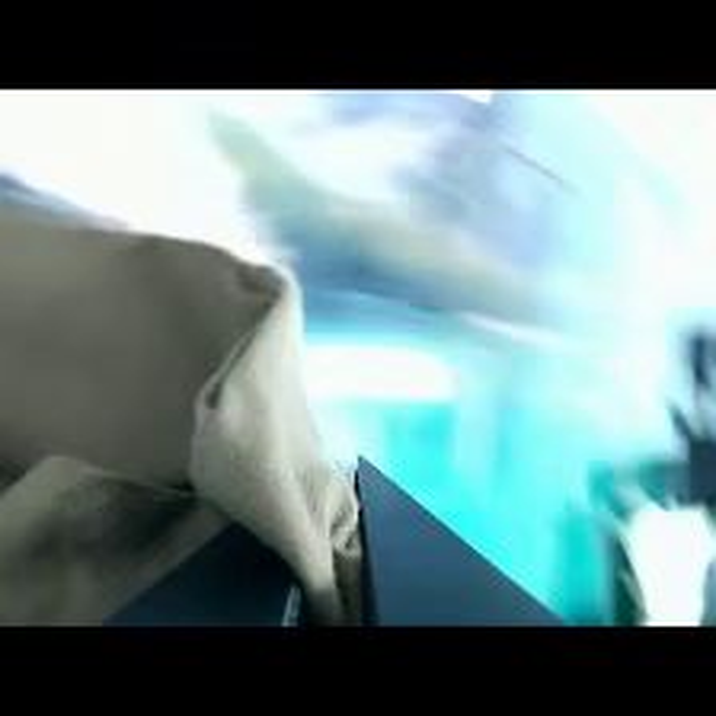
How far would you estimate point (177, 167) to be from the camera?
18.93 inches

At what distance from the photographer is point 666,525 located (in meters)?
1.040

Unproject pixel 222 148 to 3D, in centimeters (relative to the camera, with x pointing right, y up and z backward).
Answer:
(-7.5, 14.8, -51.2)

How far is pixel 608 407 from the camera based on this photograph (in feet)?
3.274

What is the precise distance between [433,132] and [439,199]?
62mm

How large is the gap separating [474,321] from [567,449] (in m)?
0.244

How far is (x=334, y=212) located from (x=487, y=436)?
11.47 inches

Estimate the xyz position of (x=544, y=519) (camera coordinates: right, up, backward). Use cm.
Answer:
(23.3, -16.5, -85.0)

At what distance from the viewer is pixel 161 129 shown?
18.63 inches

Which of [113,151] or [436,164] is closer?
[113,151]

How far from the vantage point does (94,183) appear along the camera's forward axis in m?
0.433

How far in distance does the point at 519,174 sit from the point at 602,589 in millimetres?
522

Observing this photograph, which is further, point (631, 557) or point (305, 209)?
point (631, 557)

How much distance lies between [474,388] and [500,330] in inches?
3.16

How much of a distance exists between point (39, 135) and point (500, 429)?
0.528 metres

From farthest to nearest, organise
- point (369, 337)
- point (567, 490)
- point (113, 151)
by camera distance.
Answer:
point (567, 490), point (369, 337), point (113, 151)

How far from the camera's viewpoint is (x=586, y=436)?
0.940m

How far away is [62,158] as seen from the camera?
1.373ft

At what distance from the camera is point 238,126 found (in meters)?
0.525

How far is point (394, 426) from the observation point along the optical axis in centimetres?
64.5

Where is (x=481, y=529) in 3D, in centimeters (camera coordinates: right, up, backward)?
(14.2, -15.4, -74.5)

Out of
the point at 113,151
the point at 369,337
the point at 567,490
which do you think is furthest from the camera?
the point at 567,490
